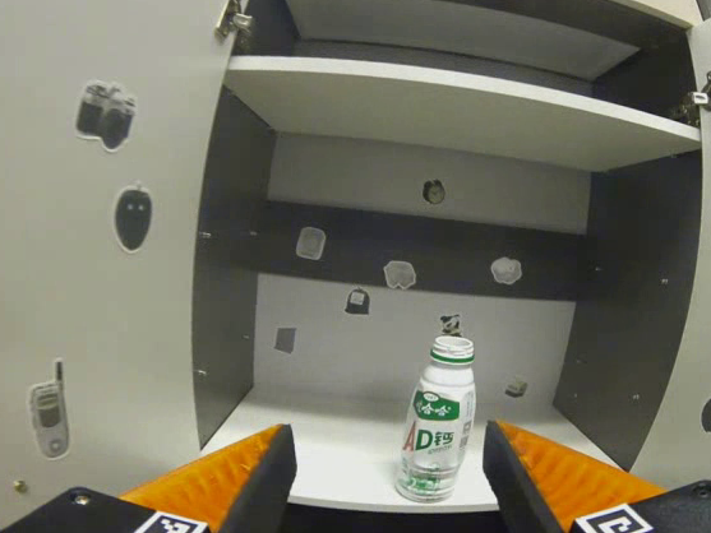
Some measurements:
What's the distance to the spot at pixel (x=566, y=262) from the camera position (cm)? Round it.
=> 32 centimeters
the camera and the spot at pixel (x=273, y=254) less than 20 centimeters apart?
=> No
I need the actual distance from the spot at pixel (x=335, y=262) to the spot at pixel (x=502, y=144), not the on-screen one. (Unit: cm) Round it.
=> 16 centimeters
